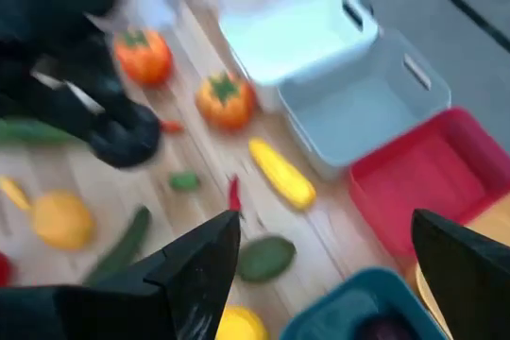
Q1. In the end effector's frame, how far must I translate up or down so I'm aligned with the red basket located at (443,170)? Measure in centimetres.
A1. down 9.5

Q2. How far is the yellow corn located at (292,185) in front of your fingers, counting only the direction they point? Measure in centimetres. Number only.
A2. 25.6

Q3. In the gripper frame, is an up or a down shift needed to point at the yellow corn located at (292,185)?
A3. down

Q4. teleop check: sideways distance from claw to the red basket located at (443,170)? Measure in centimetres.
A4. right 19.5

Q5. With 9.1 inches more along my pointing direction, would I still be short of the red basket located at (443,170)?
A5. yes

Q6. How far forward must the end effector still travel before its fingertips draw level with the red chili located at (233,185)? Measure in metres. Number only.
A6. 0.284

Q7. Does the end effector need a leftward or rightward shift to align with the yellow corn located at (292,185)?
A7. left

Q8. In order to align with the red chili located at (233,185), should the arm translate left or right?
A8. left

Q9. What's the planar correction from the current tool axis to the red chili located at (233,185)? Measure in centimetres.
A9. left 9.7, down 10.7

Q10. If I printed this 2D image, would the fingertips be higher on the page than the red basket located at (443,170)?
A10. no

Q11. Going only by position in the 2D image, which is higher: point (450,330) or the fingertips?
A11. the fingertips

